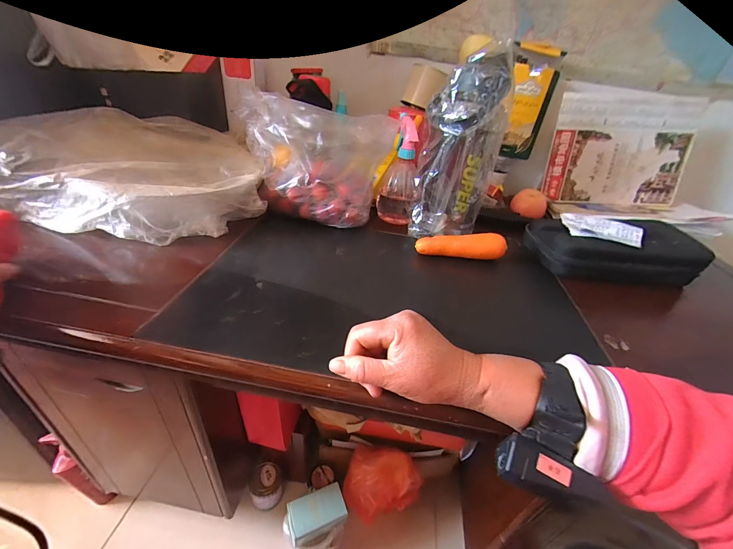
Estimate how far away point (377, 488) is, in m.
0.700
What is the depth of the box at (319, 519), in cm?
71.4
